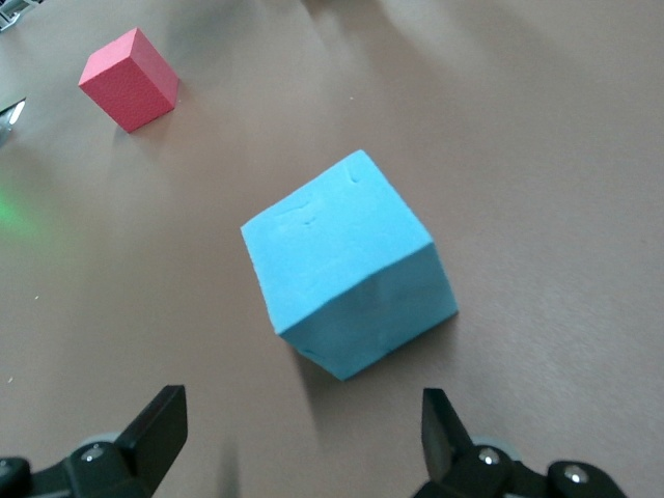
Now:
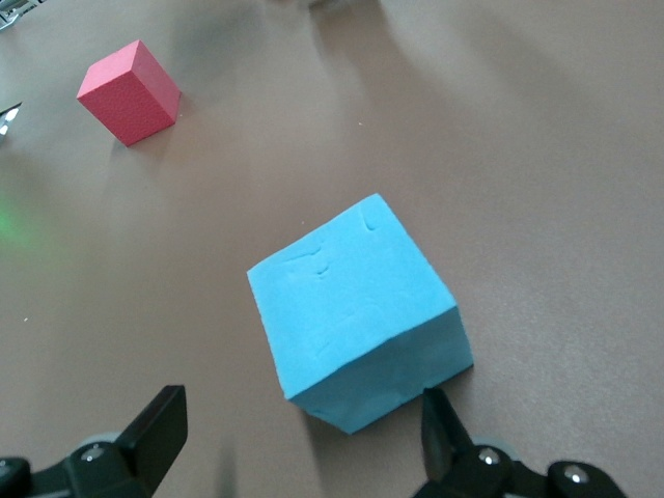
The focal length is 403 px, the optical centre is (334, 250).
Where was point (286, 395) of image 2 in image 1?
[276, 330]
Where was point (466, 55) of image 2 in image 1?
[453, 28]
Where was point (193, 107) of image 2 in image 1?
[191, 92]
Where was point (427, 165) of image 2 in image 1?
[416, 133]
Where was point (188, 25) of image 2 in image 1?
[185, 15]
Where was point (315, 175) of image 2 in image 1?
[309, 149]
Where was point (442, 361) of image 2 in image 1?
[425, 304]
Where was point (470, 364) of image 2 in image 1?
[455, 311]
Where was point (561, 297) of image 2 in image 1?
[541, 246]
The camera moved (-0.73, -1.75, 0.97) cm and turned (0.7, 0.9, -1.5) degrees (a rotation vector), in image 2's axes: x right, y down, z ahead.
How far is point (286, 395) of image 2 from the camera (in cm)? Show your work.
Match in image 1: (276, 330)
Lens distortion: small
Without the rotation = (276, 330) rotated by (-0.7, -0.9, 1.5) degrees = (267, 334)
Disparity in y = 334 − 395 = -61 px
Pixels from centre = 334 − 250 = 84 px
Depth = (focal length × move down − pixels from centre × move ahead) / disparity = (403 × (-1.75) − 84 × 0.97) / (-61) = (-705.25 − 81.48) / (-61) = -786.73 / (-61) = 12.9 cm
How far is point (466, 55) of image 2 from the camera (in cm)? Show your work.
Match in image 1: (453, 28)
Lens distortion: small
Without the rotation = (453, 28) rotated by (-0.7, -0.9, 1.5) degrees = (451, 38)
Disparity in y = 38 − 55 = -17 px
Pixels from centre = 38 − 250 = -212 px
Depth = (focal length × move down − pixels from centre × move ahead) / disparity = (403 × (-1.75) − (-212) × 0.97) / (-17) = (-705.25 − (-205.64)) / (-17) = -499.61 / (-17) = 29.4 cm
